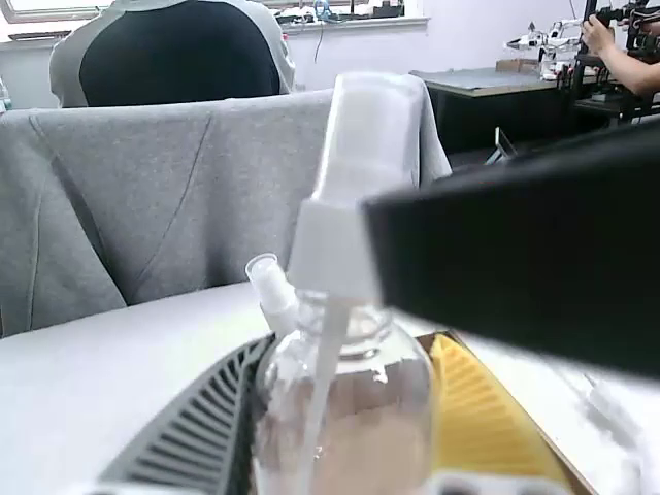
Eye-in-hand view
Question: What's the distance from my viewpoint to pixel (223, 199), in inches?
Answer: about 20.0 inches

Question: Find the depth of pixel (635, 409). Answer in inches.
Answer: about 12.1 inches

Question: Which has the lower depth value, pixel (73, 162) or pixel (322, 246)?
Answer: pixel (322, 246)

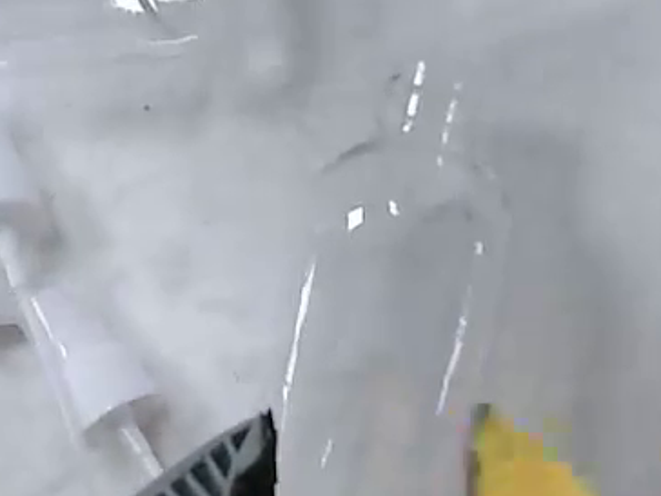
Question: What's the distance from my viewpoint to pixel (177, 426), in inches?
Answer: about 8.5 inches

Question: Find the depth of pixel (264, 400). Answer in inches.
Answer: about 8.0 inches

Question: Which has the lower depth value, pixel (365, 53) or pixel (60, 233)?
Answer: pixel (365, 53)

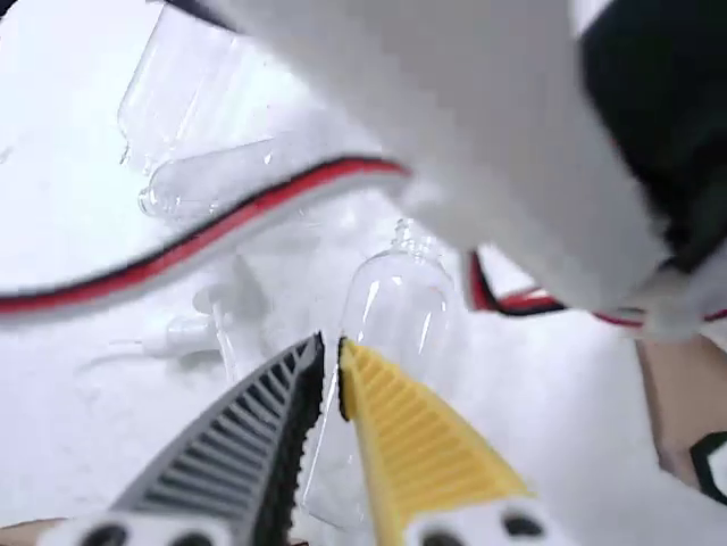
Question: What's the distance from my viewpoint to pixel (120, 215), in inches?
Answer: about 15.9 inches

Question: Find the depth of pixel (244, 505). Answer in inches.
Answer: about 3.2 inches

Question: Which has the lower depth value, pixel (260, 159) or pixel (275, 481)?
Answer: pixel (275, 481)

